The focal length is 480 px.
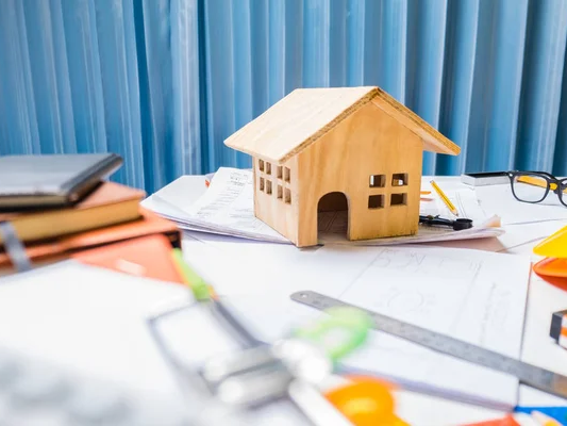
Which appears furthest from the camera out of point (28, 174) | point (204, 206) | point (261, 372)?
point (204, 206)

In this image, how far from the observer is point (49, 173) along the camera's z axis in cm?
40

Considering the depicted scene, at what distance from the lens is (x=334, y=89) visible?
2.27 feet

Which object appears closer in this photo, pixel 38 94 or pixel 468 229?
pixel 468 229

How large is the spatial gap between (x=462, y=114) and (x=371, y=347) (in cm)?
126

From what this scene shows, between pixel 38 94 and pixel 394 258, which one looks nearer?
pixel 394 258

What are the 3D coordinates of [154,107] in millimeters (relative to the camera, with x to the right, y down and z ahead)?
(-365, -300, 1374)

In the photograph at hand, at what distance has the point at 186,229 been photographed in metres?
0.70

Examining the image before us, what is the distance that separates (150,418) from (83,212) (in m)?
0.21

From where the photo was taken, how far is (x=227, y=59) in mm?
1361

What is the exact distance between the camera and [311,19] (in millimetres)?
1374

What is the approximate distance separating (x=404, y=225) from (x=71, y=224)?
45 centimetres

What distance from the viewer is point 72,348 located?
0.26 meters

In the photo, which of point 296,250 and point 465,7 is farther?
point 465,7

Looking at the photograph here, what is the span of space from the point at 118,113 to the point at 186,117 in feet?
0.65

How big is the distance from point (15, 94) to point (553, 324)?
1.40m

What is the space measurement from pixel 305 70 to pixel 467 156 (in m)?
0.57

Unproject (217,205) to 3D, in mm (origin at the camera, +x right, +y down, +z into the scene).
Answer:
(-113, -14, 826)

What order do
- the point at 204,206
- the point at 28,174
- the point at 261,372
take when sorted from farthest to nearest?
1. the point at 204,206
2. the point at 28,174
3. the point at 261,372

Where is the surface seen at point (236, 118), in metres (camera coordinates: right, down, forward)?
(-0.14, -0.28, 1.41)

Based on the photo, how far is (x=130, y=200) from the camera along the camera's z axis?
0.40 m

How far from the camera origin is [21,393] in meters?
0.23

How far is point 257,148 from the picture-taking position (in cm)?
68
